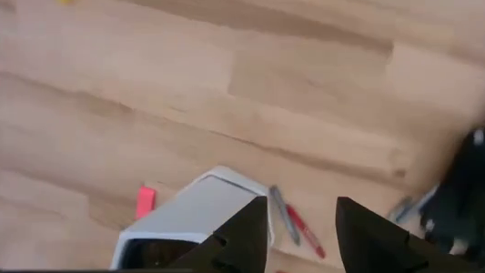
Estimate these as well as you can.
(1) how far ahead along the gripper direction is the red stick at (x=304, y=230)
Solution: 0.216 m
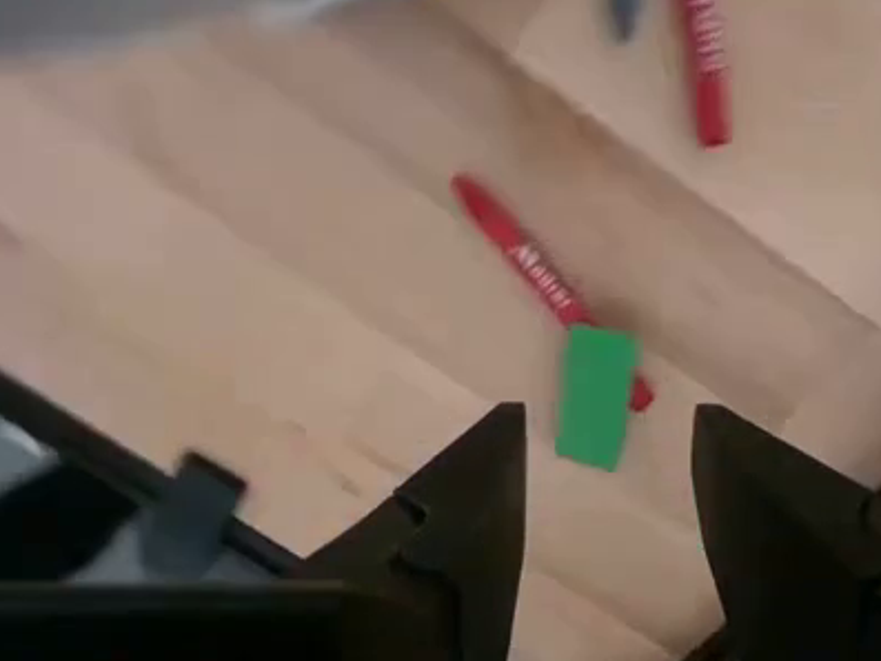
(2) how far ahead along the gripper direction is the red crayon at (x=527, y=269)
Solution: 0.099 m
